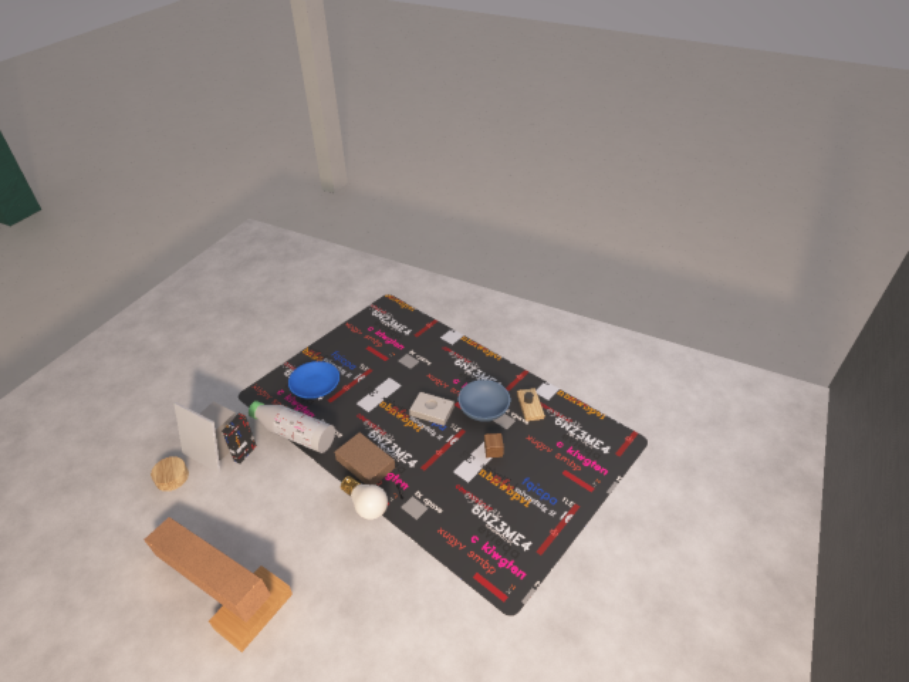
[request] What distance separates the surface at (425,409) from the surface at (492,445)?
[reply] 15 centimetres
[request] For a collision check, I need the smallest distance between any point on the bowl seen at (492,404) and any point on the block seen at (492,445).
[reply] 4 centimetres
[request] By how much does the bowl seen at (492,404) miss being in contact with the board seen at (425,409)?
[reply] 1 centimetre
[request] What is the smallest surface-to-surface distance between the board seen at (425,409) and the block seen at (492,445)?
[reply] 8 centimetres
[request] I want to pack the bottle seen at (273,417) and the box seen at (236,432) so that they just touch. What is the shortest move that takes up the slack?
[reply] 3 centimetres
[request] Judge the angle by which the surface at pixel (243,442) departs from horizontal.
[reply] 90°
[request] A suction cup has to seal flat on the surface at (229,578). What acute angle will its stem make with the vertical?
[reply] 9°
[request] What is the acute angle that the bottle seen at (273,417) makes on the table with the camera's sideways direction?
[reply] 26°
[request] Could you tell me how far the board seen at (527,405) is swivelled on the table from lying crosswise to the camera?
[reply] 81°
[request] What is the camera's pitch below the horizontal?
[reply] 43°
